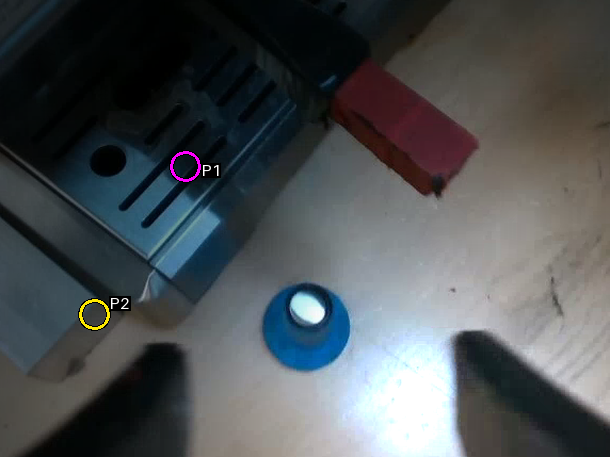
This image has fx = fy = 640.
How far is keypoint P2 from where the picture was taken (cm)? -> Looks like 34.3 cm.
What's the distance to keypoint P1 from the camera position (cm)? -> I'd estimate 35.0 cm.
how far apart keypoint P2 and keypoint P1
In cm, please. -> I get 9.3 cm.
